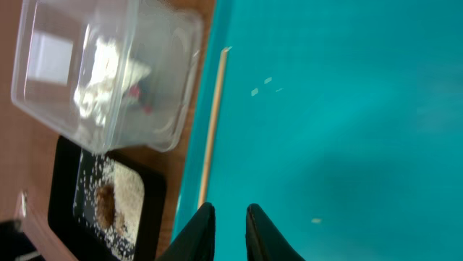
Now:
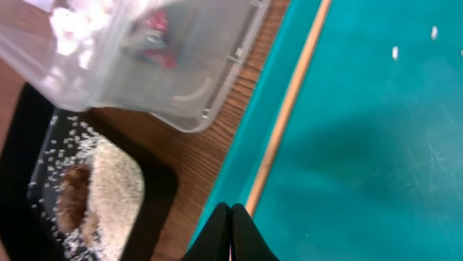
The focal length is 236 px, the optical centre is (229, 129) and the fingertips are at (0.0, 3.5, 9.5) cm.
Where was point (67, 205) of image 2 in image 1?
[102, 211]
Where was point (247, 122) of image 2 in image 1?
[192, 140]
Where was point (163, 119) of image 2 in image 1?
[151, 145]
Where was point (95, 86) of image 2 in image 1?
[109, 137]
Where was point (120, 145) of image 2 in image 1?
[128, 165]
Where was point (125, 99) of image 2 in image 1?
[127, 139]
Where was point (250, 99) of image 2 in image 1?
[192, 126]
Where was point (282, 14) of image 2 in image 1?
[201, 73]
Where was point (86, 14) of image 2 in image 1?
[94, 92]
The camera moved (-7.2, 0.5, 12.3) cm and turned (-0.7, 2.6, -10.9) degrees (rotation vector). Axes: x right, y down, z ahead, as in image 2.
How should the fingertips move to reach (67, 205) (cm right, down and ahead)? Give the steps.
In image 1: (102, 211)
Lens distortion: small
Corrected for the turn = (102, 211) rotated by (0.7, -2.6, 10.9) degrees = (75, 183)
Disparity in y = 183 - 205 = -22 px
Pixels from centre = 183 - 129 = 54 px
Depth = (focal length × move down - pixels from centre × move ahead) / disparity = (236 × 0.5 - 54 × 12.3) / (-22) = (118 - 664.2) / (-22) = -546.2 / (-22) = 24.8 cm
Right of the camera ≈ -17.3 cm
Down from the camera ≈ 8.1 cm
Offset = (right, down, depth) - fingertips = (-17.3, 8.1, 24.8) - (0.0, 3.5, 9.5) = (-17.3, 4.6, 15.3) cm
Between the fingers? no
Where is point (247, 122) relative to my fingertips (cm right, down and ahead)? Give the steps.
In image 1: (192, 140)
Lens distortion: small
Corrected for the turn = (192, 140) rotated by (0.7, -2.6, 10.9) degrees = (180, 129)
Disparity in x = 180 - 247 = -67 px
Pixels from centre = 180 - 229 = -49 px
Depth = (focal length × move right - pixels from centre × move ahead) / disparity = (236 × (-7.2) - (-49) × 12.3) / (-67) = (-1699.2 - (-602.7)) / (-67) = -1096.5 / (-67) = 16.4 cm
Right of the camera = (x - centre x) × depth / focal length = (247 - 229) × 16.4 / 236 = 1.3 cm
Down from the camera = (y - centre y) × depth / focal length = (122 - 129) × 16.4 / 236 = -0.5 cm
Offset = (right, down, depth) - fingertips = (1.3, -0.5, 16.4) - (0.0, 3.5, 9.5) = (1.3, -4.0, 6.9) cm
Between the fingers? no
